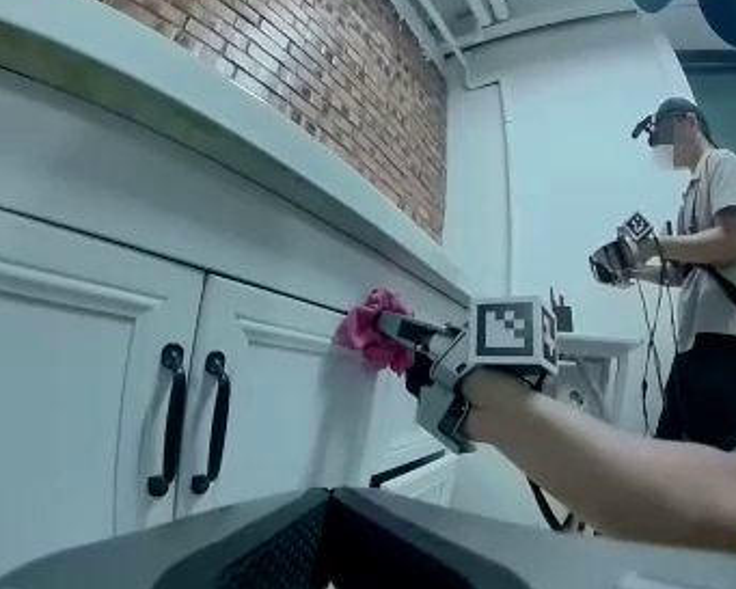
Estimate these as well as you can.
Query: What distance separates point column 279, row 195 from the camera? In meters, please. Use a full sentence.
Result: Point column 279, row 195 sits 0.305m from the camera.
Query: What distance separates point column 458, row 339 from the camera? In meters, please. Use a full sentence.
Result: Point column 458, row 339 sits 0.315m from the camera.
Query: What distance separates the cloth at column 374, row 331 from the camera? In meters, please. Use a full sentence.
Result: The cloth at column 374, row 331 sits 0.393m from the camera.
Query: What distance separates point column 568, row 467 from the camera? In meters, please. Use a full sentence.
Result: Point column 568, row 467 sits 0.251m from the camera.
Query: What distance separates point column 598, row 223 from the camera? In meters, please. Use a full sentence.
Result: Point column 598, row 223 sits 1.425m from the camera.
Query: What distance separates point column 363, row 100 from the camera? In meters, please. Use a full sentence.
Result: Point column 363, row 100 sits 1.230m from the camera.
Query: Depth of point column 452, row 214 from the viewer? In meters, please. Use a full sentence.
Result: Measured from the camera, point column 452, row 214 is 1.813m away.
Query: Point column 579, row 104 is how far from the camera? In meters, please. Use a full sentence.
Result: From the viewpoint of this photo, point column 579, row 104 is 1.570m away.
